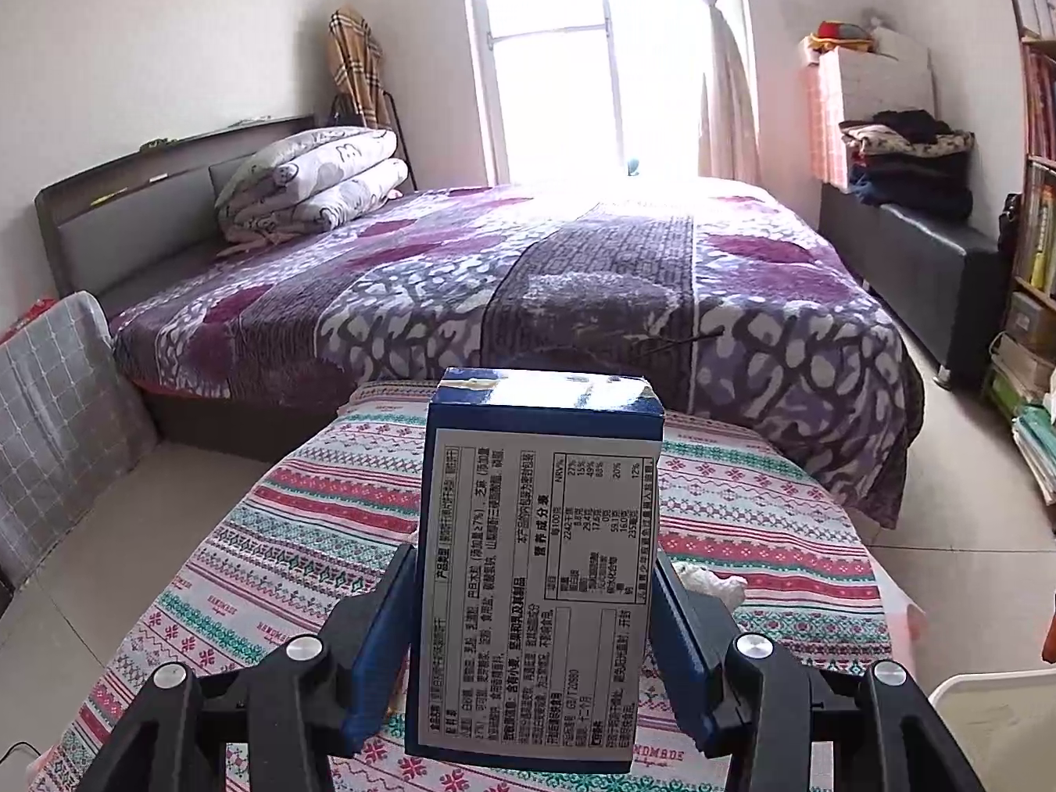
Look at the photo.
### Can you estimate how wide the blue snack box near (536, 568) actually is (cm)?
I'd put it at 5.3 centimetres.

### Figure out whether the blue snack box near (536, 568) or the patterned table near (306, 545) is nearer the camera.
The blue snack box is closer to the camera.

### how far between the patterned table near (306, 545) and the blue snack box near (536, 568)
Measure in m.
0.350 metres

